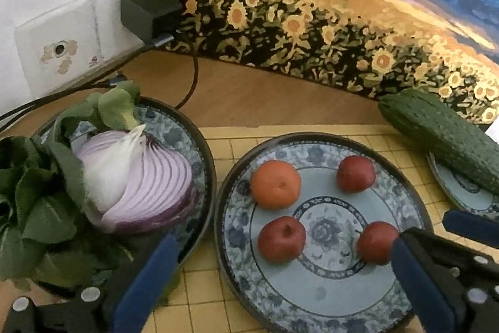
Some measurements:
Determine whether the orange near (274, 182) is wider than 0.01 m.
Answer:
yep
Let me know the depth of the blue patterned plate near (325, 300). (Unit: m) Tell me briefly.
Answer:
The camera sees the blue patterned plate near (325, 300) at a depth of 0.171 m.
